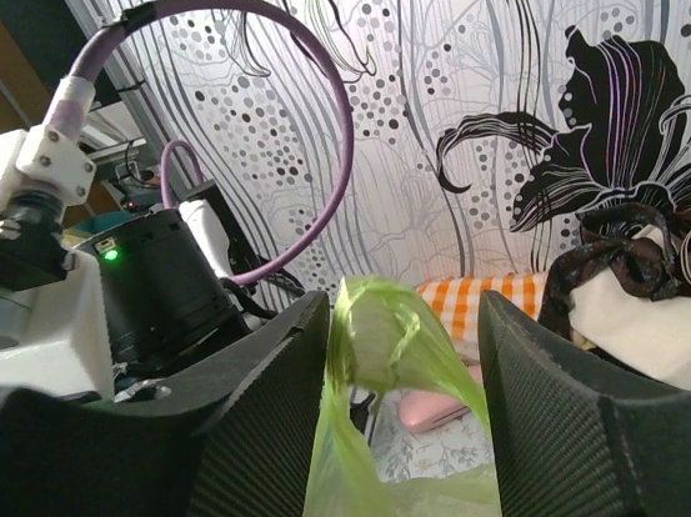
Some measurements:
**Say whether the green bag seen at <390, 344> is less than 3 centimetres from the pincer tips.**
yes

